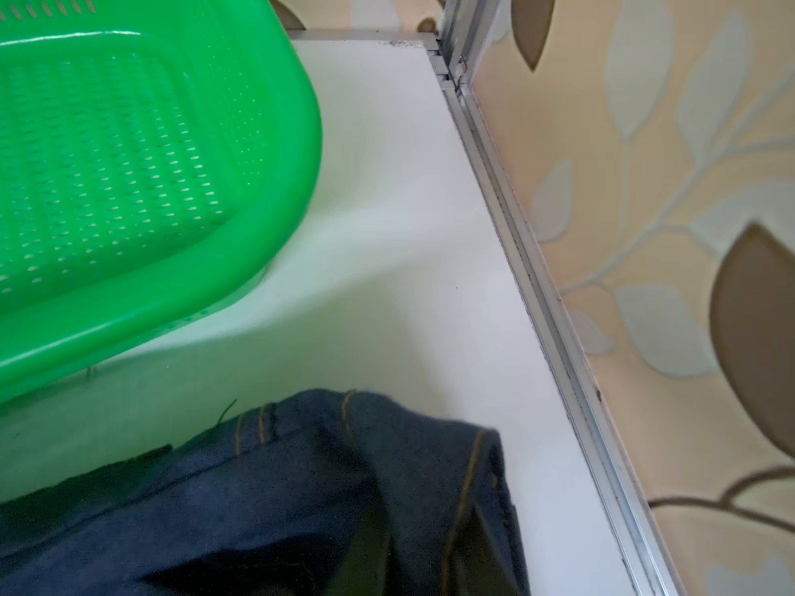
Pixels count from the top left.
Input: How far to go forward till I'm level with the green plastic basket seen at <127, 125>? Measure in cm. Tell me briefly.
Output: About 15.9 centimetres, forward only.
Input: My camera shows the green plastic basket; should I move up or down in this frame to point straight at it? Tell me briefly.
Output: The gripper should go up.
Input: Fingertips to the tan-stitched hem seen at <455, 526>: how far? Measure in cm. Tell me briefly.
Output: Estimated at 3.0 centimetres.
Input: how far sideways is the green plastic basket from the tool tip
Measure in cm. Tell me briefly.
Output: Looks like 17.1 centimetres left.
